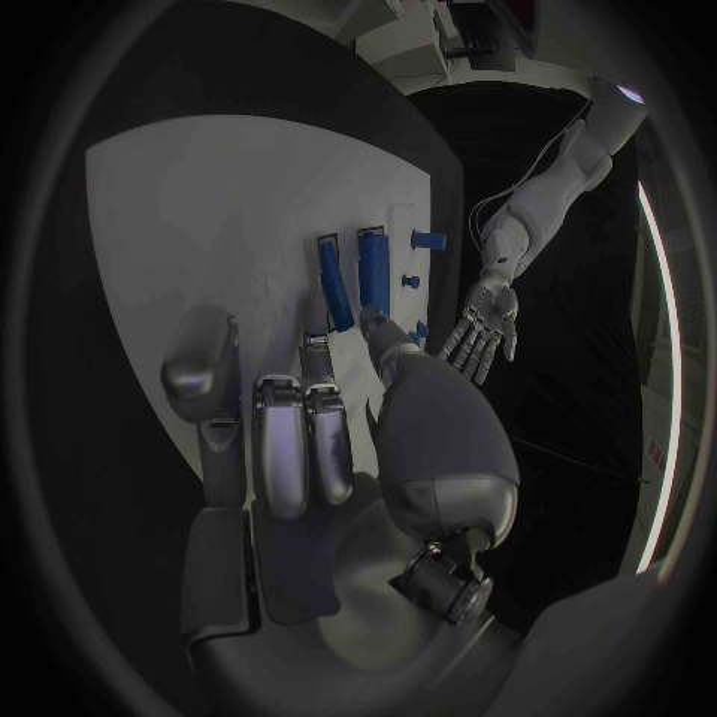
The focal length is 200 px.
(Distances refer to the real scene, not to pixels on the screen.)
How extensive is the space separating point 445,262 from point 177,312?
50.0 cm

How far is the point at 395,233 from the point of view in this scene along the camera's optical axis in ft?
0.664

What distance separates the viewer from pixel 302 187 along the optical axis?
11.3cm

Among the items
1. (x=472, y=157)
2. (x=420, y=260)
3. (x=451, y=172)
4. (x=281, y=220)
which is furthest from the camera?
(x=472, y=157)

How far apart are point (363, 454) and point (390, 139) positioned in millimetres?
316

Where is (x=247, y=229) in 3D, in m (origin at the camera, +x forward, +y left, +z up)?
(0.093, 0.059, 0.057)

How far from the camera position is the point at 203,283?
8.1cm

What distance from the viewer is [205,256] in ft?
0.258

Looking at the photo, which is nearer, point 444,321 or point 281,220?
point 281,220

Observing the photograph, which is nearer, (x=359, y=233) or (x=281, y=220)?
(x=281, y=220)

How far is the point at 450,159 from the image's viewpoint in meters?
0.363

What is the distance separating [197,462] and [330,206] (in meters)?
0.165

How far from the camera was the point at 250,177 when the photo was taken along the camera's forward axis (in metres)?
0.086

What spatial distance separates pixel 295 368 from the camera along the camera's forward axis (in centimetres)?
14.2

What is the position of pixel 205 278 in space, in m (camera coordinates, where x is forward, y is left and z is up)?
(0.081, 0.074, 0.032)

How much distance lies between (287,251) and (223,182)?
5.2 centimetres

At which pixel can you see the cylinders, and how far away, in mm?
(374,271), 149 mm

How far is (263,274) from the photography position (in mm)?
108
